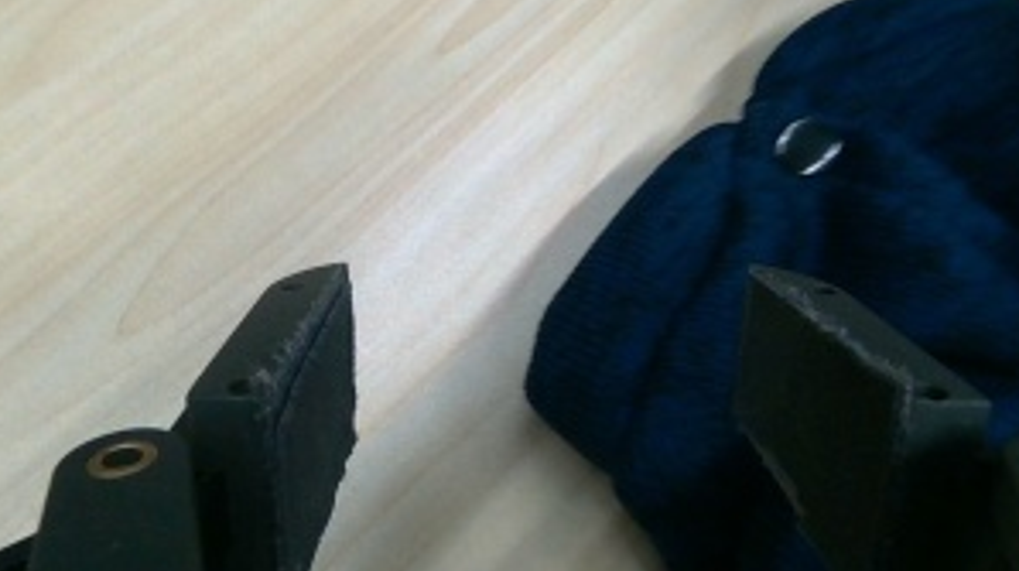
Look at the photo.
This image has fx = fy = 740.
I'm curious how wide the small button is. Answer in mm. Roughly is fine. -> 12
